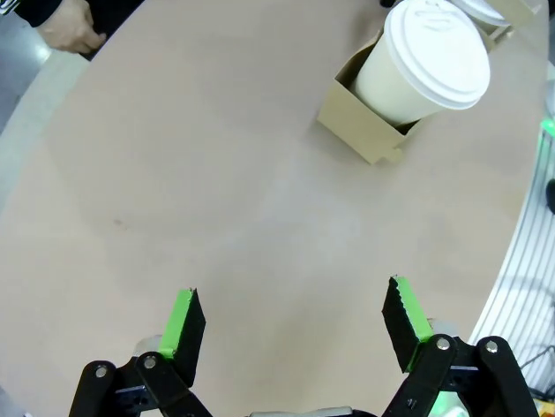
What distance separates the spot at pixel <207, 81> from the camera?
35.0 centimeters
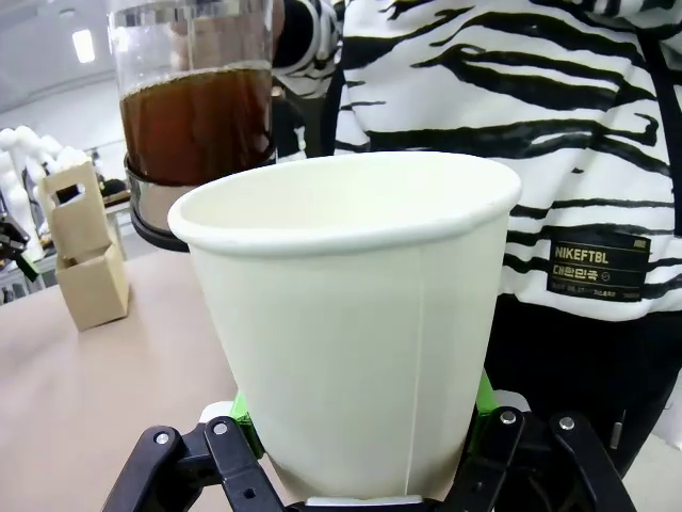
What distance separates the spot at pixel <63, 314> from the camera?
53.0 centimeters
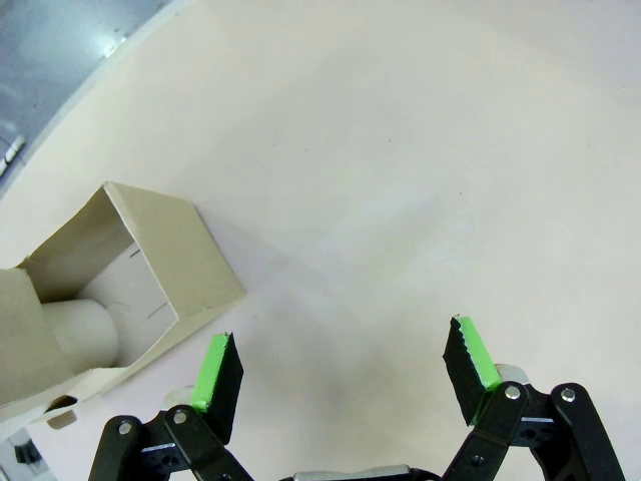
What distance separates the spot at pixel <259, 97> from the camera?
25.3 centimeters
